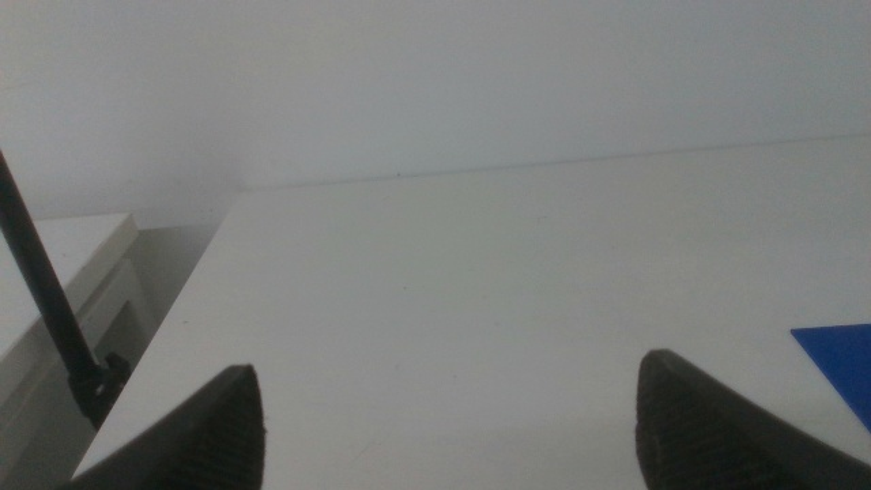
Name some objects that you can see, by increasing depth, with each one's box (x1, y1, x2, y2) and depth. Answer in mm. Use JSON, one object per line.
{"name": "blue mat", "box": [792, 324, 871, 431], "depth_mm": 348}
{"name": "black metal pole", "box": [0, 152, 99, 380], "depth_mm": 407}
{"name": "white cabinet", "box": [0, 215, 157, 490], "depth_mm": 443}

